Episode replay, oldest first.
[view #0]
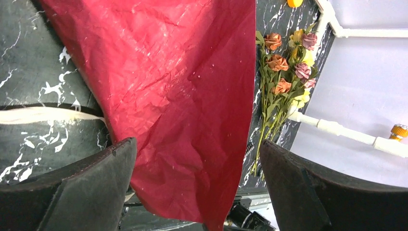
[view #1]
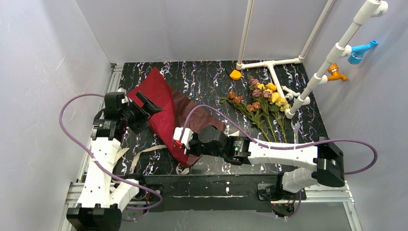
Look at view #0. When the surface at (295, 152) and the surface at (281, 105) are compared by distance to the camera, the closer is the surface at (281, 105).
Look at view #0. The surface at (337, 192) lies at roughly 6.6 centimeters from the camera.
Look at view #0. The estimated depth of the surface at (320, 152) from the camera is 80.2 centimeters.
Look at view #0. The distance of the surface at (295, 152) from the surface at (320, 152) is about 9.4 centimeters.
